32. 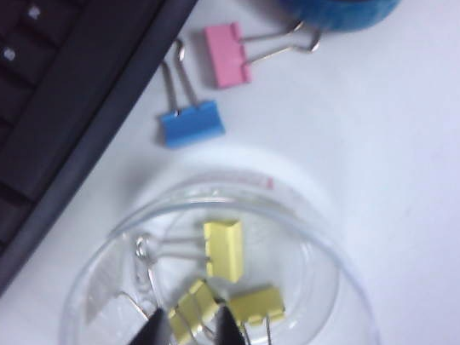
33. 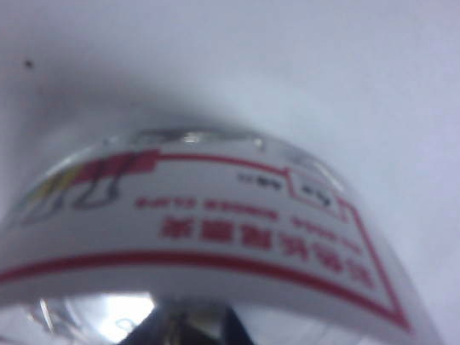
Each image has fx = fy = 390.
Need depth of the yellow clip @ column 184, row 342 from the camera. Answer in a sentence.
The distance between the lens and the yellow clip @ column 184, row 342 is 103 mm.
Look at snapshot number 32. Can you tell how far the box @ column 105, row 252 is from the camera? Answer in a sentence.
From the look of it, the box @ column 105, row 252 is 180 mm from the camera.
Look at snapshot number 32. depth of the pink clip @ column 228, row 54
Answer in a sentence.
The range from the camera to the pink clip @ column 228, row 54 is 160 mm.
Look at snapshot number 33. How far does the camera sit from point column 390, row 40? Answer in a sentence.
Point column 390, row 40 lies at roughly 65 mm from the camera.
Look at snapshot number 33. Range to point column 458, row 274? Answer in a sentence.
Point column 458, row 274 is at a depth of 92 mm.
